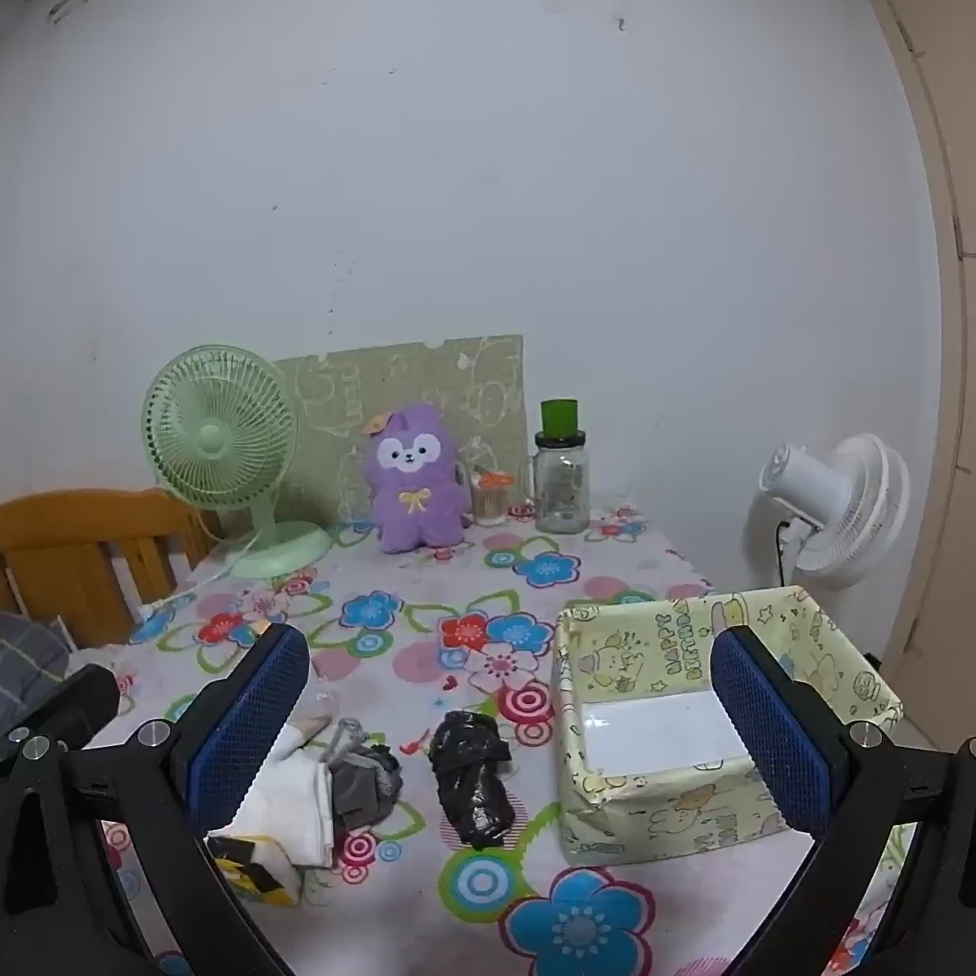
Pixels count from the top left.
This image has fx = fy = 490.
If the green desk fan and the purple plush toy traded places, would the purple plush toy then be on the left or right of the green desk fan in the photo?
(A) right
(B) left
B

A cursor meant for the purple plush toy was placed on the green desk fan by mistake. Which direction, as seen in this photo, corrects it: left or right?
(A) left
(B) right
B

